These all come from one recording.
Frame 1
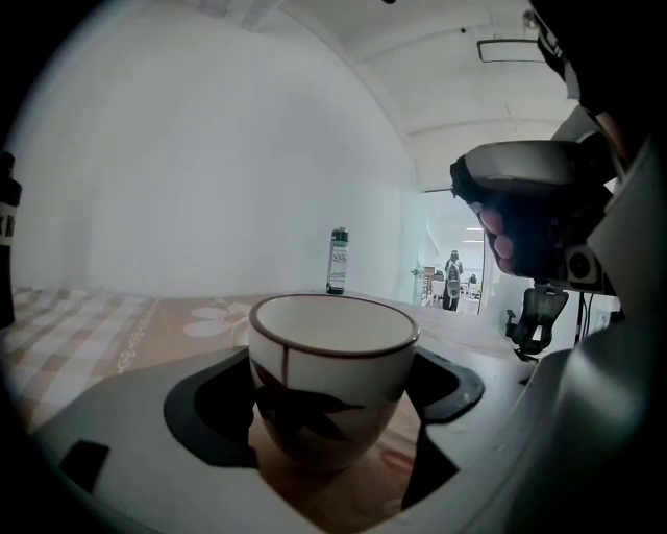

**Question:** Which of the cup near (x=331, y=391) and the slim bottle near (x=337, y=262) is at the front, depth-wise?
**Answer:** In this photo, of the cup near (x=331, y=391) and the slim bottle near (x=337, y=262), the one closer to the camera is the cup.

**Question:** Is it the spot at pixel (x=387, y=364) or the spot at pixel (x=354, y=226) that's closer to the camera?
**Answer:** Between the spot at pixel (x=354, y=226) and the spot at pixel (x=387, y=364), the nearer to the camera turns out to be the spot at pixel (x=387, y=364).

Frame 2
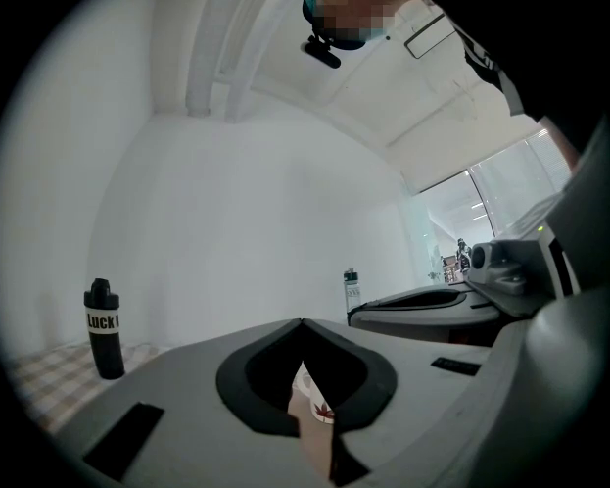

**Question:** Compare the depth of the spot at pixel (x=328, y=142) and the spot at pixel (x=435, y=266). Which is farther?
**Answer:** Seen from the camera, of the spot at pixel (x=328, y=142) and the spot at pixel (x=435, y=266) the further one is the spot at pixel (x=435, y=266).

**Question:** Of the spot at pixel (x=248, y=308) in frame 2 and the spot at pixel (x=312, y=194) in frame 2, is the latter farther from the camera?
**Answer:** yes

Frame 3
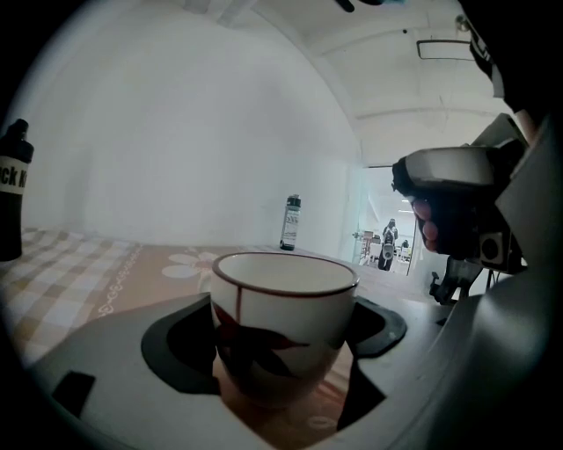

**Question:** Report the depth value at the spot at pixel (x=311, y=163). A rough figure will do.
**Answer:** Relative to the camera, the spot at pixel (x=311, y=163) sits at a depth of 84 centimeters.

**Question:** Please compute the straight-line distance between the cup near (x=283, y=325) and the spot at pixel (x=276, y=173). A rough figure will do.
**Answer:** The direct distance between the cup near (x=283, y=325) and the spot at pixel (x=276, y=173) works out to 65 centimeters.

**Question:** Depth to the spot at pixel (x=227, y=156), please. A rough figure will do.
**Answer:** The scene depth at the spot at pixel (x=227, y=156) is 45 centimeters.

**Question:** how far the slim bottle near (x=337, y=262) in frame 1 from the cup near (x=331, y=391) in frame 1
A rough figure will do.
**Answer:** In the real scene, the slim bottle near (x=337, y=262) in frame 1 and the cup near (x=331, y=391) in frame 1 are separated by 55 centimeters, point to point.

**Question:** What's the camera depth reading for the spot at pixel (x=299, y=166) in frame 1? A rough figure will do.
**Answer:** The distance from the camera to the spot at pixel (x=299, y=166) in frame 1 is 54 centimeters.

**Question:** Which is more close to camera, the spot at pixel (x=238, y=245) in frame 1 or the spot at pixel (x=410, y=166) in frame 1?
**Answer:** The spot at pixel (x=238, y=245) in frame 1 and the spot at pixel (x=410, y=166) in frame 1 differ in depth, and the closer of them is the spot at pixel (x=238, y=245) in frame 1.

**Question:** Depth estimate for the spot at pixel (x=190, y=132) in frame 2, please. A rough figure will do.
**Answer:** The spot at pixel (x=190, y=132) in frame 2 appears at a camera distance of 53 centimeters.

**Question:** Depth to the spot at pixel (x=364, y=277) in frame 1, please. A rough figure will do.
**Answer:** In camera coordinates, the spot at pixel (x=364, y=277) in frame 1 has a depth of 95 centimeters.

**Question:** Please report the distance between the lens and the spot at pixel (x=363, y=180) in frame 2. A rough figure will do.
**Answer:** The estimated depth of the spot at pixel (x=363, y=180) in frame 2 from the camera is 117 centimeters.

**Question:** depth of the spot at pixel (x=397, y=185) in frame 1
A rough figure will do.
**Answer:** Looking through the camera, the spot at pixel (x=397, y=185) in frame 1 is about 131 centimeters away.

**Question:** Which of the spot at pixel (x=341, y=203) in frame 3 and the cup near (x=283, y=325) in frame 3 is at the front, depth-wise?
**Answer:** Of the two, the spot at pixel (x=341, y=203) in frame 3 and the cup near (x=283, y=325) in frame 3, the one nearest the camera is the cup near (x=283, y=325) in frame 3.

